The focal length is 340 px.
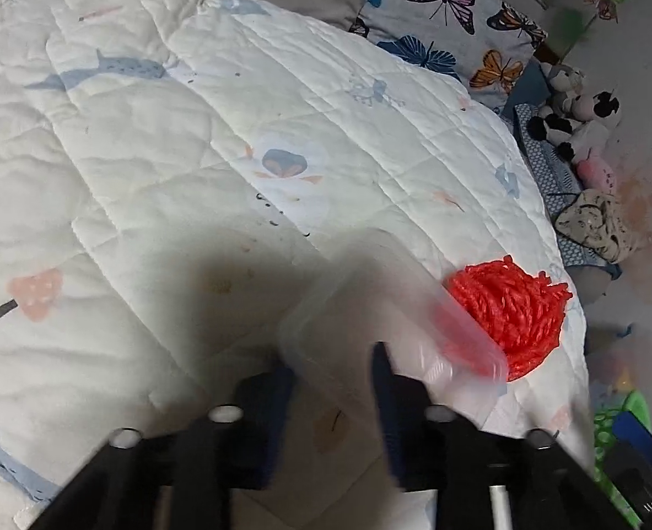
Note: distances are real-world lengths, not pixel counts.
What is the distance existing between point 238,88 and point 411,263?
0.14 meters

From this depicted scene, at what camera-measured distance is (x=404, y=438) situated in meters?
0.07

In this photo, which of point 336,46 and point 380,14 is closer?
point 336,46

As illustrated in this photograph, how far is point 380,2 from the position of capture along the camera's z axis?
67.3 centimetres

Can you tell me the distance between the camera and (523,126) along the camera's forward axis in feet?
3.22

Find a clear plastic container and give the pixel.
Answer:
(384, 333)

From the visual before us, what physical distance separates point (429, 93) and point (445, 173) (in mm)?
117

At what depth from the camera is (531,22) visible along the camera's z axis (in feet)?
2.31

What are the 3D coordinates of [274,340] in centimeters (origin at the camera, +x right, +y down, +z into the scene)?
(-2.0, 2.9, 12.6)

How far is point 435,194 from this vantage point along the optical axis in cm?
21.4

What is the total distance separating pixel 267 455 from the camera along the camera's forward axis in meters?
0.07

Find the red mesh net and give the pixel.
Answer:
[511,316]

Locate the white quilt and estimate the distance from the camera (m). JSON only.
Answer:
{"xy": [109, 167], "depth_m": 0.122}

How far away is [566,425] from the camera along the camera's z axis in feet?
0.60

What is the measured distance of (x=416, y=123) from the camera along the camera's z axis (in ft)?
0.82

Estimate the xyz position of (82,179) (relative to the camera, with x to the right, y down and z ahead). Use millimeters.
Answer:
(-104, -37, 115)

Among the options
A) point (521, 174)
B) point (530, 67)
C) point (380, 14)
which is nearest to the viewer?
point (521, 174)

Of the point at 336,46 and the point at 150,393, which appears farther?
the point at 336,46

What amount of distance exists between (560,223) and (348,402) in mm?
957

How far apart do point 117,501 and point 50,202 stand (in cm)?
11.8
